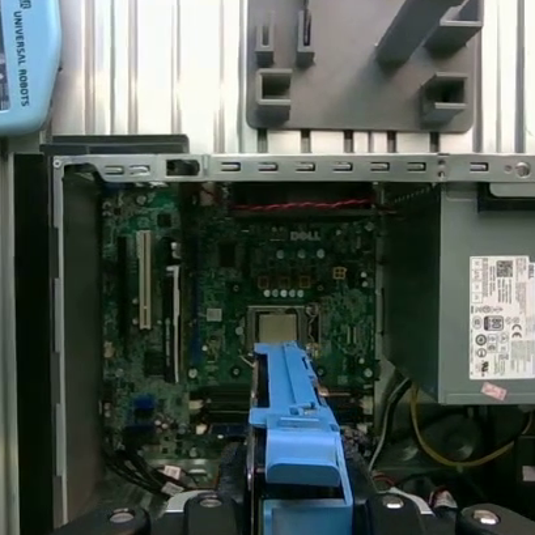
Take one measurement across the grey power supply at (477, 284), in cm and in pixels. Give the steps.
True span ≈ 13.5 cm
Endpoints: (477, 187), (477, 403)
Apparent span = 403 - 187 = 216 px
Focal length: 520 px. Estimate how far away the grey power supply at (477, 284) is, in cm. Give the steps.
Distance = focal length * true span / apparent span = 520 * 13.5 / 216 = 32.5 cm
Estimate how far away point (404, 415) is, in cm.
47.0
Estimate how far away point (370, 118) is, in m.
0.47
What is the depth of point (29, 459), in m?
0.31
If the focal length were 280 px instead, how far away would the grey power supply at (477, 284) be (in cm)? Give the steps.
Distance = focal length * true span / apparent span = 280 * 13.5 / 216 = 17.5 cm
